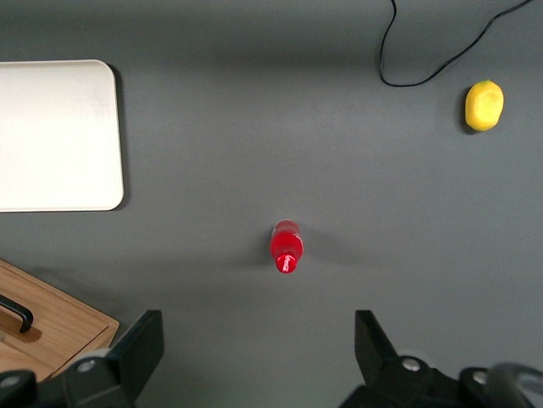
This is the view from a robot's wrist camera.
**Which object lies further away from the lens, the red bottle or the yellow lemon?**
yellow lemon

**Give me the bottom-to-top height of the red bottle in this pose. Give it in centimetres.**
18.9

